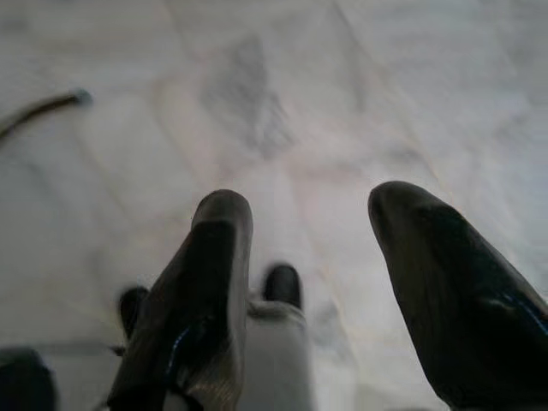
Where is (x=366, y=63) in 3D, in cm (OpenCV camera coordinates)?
(18.8, -28.6, 71.0)

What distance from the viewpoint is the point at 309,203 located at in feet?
2.176

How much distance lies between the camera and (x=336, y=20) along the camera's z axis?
725mm

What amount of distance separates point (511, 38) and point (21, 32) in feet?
3.909

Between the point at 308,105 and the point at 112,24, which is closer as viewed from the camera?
the point at 308,105

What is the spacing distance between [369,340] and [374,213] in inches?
23.83

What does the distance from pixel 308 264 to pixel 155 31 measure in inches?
24.48

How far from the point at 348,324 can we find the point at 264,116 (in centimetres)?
42.9

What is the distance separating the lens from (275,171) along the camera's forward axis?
66.8cm

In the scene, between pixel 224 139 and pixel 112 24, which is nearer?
pixel 224 139

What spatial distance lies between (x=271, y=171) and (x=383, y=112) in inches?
9.97

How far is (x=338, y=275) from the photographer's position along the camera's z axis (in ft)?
2.133

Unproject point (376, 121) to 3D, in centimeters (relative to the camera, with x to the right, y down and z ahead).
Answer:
(20.0, -16.2, 68.4)

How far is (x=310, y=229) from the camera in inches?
25.92

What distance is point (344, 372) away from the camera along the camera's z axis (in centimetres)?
63.2

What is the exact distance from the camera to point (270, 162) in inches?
26.37

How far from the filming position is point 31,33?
85.2 cm

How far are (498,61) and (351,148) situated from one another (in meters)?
0.453

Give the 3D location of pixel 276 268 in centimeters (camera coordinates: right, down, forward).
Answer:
(0.1, 12.3, 64.8)

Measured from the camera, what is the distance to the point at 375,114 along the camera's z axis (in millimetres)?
687

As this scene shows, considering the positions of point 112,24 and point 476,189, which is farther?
point 112,24
